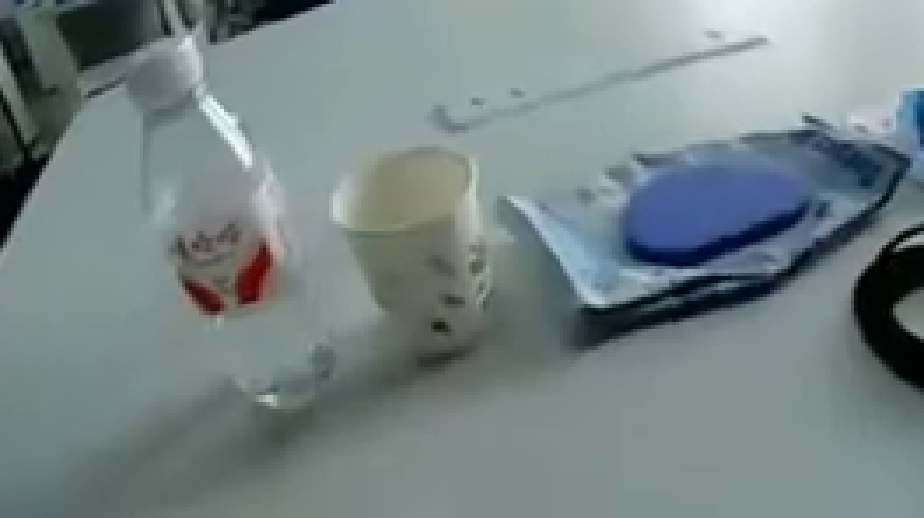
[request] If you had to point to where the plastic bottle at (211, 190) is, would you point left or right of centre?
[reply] left
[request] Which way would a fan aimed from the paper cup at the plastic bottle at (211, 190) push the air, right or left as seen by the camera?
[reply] left
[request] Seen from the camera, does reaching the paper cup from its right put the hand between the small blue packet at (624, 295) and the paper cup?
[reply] yes
